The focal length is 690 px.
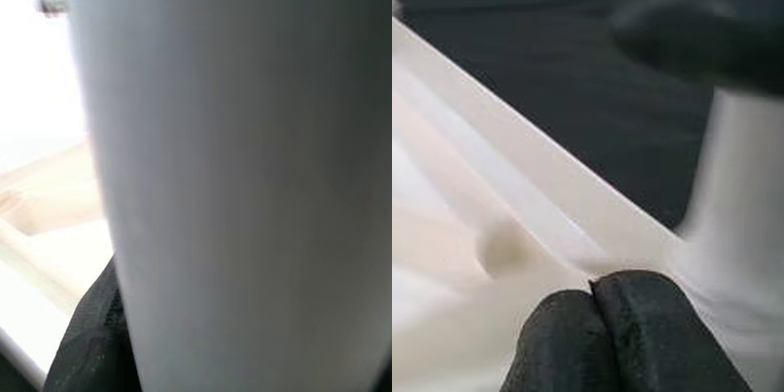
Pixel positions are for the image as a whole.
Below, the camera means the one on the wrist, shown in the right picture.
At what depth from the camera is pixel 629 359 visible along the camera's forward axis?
0.074m

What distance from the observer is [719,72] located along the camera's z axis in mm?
184

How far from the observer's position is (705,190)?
22.8 cm

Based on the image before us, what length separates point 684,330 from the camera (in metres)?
0.079

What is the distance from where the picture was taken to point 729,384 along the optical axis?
7.1cm

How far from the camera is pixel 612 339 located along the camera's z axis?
0.262 feet

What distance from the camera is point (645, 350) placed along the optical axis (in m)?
0.074

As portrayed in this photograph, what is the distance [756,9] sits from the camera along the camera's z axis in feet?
0.579
